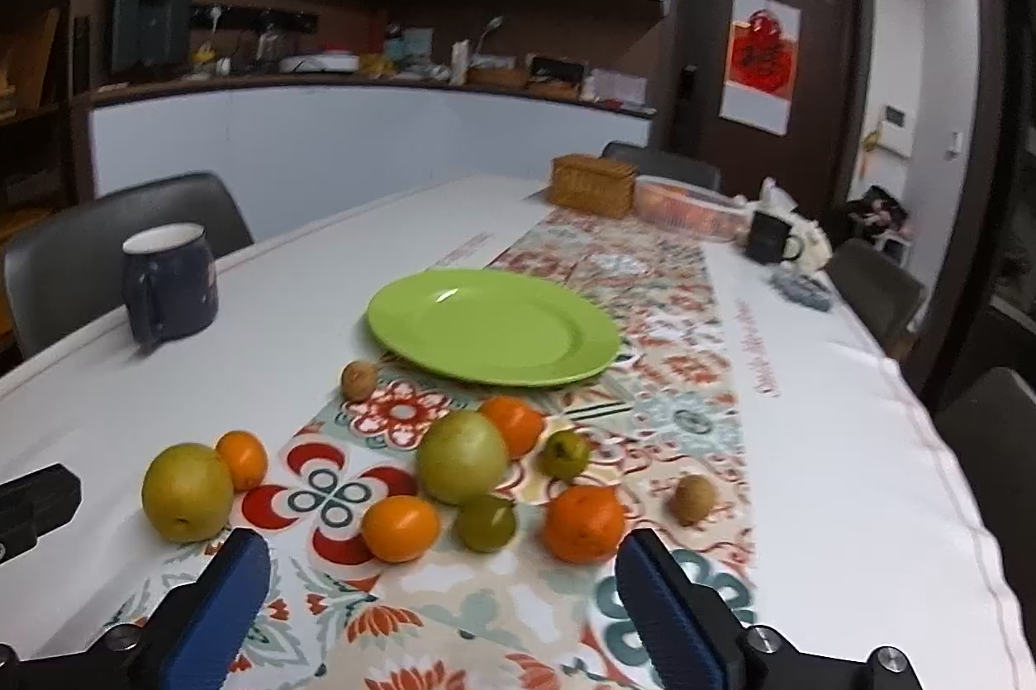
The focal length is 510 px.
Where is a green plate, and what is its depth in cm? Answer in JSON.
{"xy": [492, 327], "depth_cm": 45.3}
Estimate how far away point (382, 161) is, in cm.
171.7
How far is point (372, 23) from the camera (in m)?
1.963
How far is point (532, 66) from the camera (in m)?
1.917
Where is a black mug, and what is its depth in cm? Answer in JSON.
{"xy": [171, 297], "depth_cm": 38.4}
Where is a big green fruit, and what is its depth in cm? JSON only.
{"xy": [460, 454], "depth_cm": 25.2}
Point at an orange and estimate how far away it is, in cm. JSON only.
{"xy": [401, 528], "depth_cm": 22.9}
